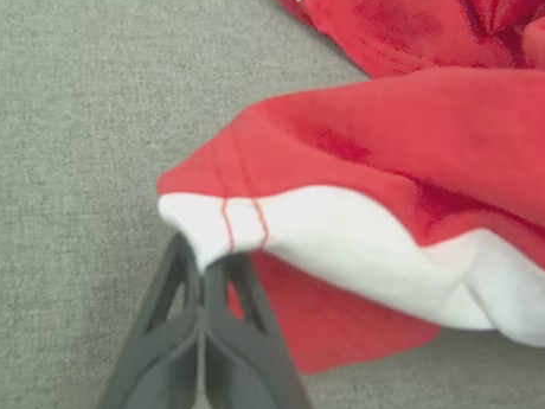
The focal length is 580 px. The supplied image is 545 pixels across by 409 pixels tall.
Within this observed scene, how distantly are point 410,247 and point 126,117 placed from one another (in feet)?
0.34

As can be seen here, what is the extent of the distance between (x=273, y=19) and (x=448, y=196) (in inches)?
5.42

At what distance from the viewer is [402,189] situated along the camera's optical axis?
0.392 ft

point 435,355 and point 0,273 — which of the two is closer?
point 0,273

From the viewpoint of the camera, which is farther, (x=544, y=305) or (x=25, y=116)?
(x=25, y=116)

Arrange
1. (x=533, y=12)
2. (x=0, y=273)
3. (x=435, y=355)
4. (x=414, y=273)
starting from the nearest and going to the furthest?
(x=414, y=273) → (x=0, y=273) → (x=435, y=355) → (x=533, y=12)

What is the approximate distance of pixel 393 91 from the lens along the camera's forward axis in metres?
0.13

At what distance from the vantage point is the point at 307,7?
23.1 centimetres

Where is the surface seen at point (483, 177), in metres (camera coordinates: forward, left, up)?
(0.120, -0.041, 0.005)

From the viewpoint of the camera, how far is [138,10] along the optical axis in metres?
0.22

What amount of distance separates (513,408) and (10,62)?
0.18 metres

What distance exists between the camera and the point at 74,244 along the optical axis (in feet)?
0.48

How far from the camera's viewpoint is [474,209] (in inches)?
4.89

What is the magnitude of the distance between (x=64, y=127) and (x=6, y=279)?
5.4 centimetres

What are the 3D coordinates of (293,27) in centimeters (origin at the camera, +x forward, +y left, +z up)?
(23.4, -0.8, 7.1)

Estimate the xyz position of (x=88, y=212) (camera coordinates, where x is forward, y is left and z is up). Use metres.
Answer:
(0.154, 0.051, -0.002)

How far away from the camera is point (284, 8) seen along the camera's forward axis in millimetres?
243

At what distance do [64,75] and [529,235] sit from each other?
0.467 feet

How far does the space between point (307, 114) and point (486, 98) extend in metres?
0.04

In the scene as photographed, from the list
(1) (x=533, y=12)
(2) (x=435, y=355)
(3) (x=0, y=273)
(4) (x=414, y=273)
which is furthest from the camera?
(1) (x=533, y=12)

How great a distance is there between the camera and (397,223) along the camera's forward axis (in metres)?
0.12

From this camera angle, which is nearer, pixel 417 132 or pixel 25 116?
pixel 417 132

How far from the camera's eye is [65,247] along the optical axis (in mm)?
146
